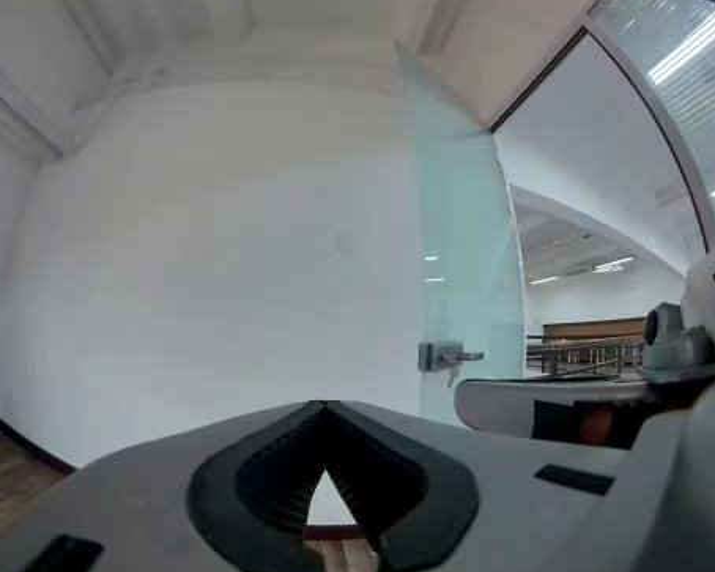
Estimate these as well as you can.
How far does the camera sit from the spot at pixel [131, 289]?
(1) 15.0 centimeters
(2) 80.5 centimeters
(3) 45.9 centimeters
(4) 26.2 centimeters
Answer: (2) 80.5 centimeters
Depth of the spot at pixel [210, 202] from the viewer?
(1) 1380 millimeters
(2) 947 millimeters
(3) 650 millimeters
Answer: (2) 947 millimeters
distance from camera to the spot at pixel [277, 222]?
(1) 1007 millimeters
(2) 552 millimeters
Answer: (1) 1007 millimeters
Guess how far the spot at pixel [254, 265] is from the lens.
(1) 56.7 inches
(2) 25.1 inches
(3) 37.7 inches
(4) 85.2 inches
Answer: (3) 37.7 inches
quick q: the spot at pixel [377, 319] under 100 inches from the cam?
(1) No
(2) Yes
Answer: (2) Yes
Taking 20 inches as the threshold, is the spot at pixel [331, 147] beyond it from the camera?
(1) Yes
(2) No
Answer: (1) Yes
